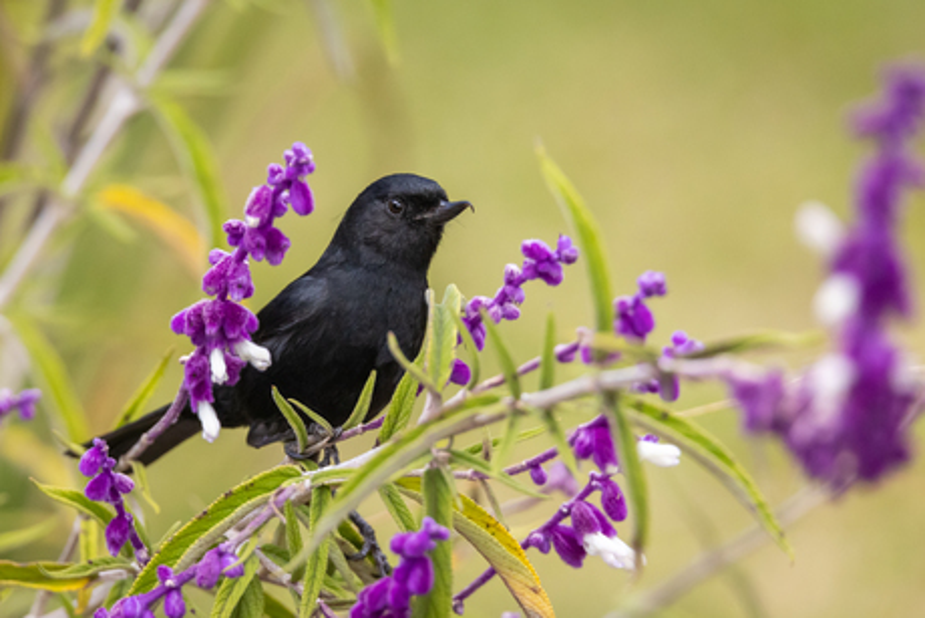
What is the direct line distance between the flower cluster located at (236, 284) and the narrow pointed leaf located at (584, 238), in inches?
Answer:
4.5 inches
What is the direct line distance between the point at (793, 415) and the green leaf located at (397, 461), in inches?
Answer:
3.9 inches
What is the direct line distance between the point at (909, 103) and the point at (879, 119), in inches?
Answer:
0.3 inches
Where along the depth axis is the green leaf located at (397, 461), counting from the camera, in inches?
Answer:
12.5 inches
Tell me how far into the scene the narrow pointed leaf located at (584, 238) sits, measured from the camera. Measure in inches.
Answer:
12.7 inches
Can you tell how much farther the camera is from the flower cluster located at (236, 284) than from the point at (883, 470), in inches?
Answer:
5.0 inches
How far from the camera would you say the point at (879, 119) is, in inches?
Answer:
10.0 inches
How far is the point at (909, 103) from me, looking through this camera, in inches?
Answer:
10.1 inches
